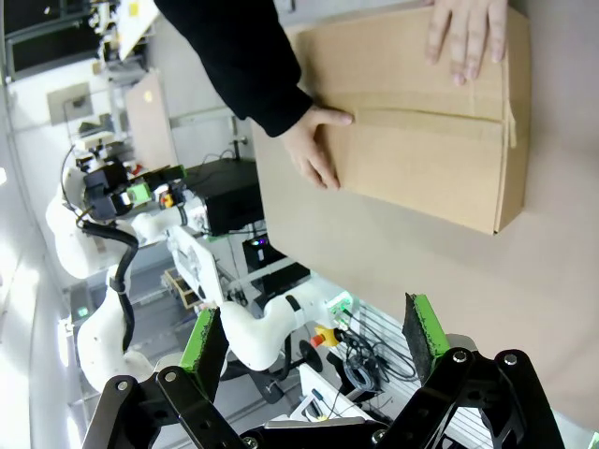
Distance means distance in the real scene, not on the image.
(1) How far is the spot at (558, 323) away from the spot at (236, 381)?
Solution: About 3.751 meters.
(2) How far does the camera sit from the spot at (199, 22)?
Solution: It's about 0.337 meters away.
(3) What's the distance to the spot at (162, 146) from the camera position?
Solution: Somewhere near 1.761 meters.
